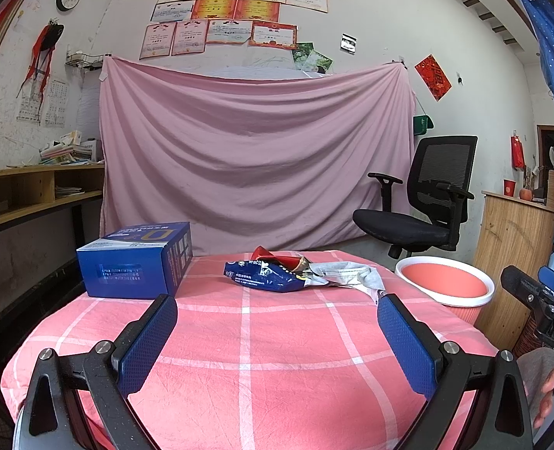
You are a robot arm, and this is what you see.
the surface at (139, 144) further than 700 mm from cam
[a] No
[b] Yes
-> [b]
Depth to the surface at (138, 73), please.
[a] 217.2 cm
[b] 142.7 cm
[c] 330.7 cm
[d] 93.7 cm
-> [d]
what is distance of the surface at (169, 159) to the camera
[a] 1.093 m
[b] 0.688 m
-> [a]
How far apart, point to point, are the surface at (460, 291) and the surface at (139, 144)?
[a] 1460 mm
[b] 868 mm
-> [a]
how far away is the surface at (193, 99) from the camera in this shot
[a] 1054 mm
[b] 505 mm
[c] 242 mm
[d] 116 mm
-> [a]
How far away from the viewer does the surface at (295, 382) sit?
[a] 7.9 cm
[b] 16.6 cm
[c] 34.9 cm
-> [b]
